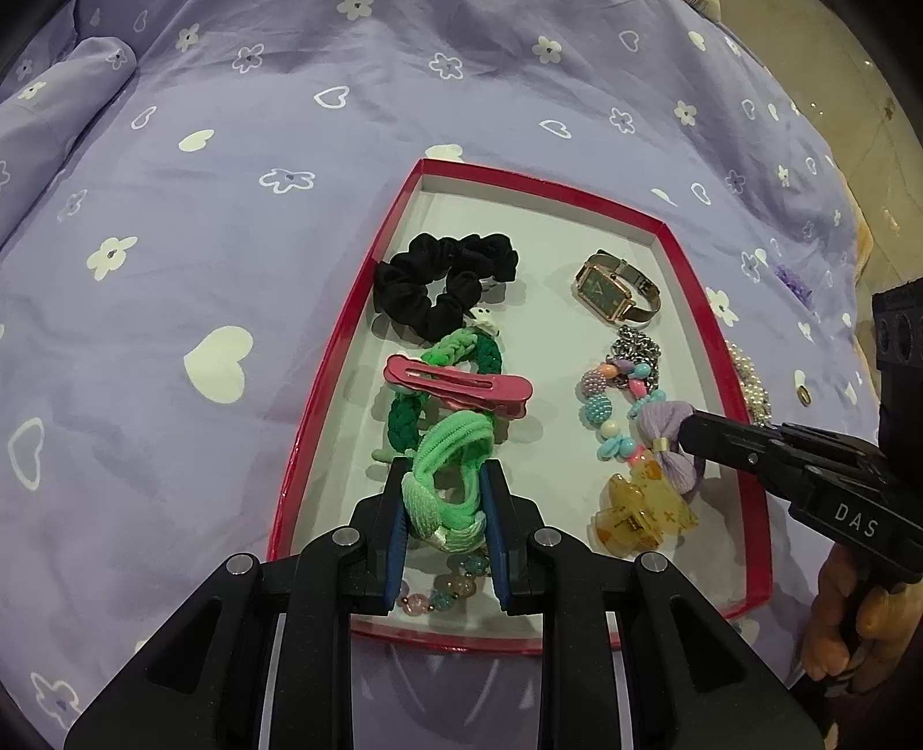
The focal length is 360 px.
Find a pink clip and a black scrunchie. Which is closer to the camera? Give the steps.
Pink clip: pixel (501, 394), depth ≈ 13.6 cm
Black scrunchie: pixel (469, 259), depth ≈ 17.4 cm
Comparison: 13.6 < 17.4
Closer: pink clip
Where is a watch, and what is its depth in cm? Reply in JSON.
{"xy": [604, 280], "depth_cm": 19.2}
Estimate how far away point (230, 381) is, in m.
0.139
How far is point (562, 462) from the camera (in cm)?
15.0
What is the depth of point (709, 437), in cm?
12.5
